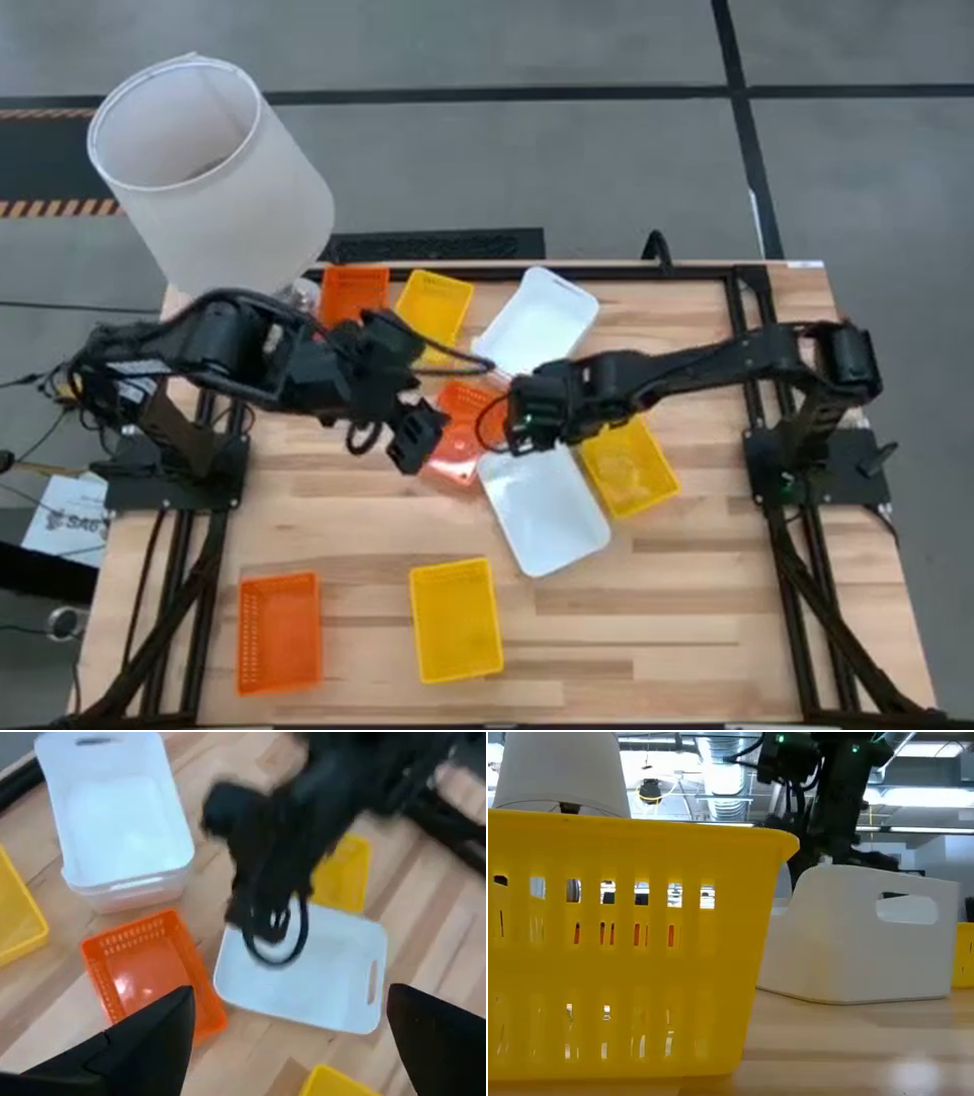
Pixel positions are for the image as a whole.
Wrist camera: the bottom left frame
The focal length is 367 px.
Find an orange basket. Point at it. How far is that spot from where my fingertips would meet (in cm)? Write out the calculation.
Where the fingertips would meet: at (292, 1002), depth ≈ 11.0 cm
Orange basket: at (147, 975), depth ≈ 45.3 cm
Forward = object depth - fingertip depth = 45.3 - 11.0 = 34.3 cm
Right of the fingertips ≈ -14.8 cm
Down from the fingertips ≈ 2.7 cm
Straight-line distance = sqrt(forward^2 + right^2 + down^2) = sqrt(34.3^2 + (-14.8)^2 + 2.7^2) = 37.5 cm
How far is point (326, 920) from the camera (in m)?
0.476
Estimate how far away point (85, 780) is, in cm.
47.8
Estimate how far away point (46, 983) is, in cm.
42.7
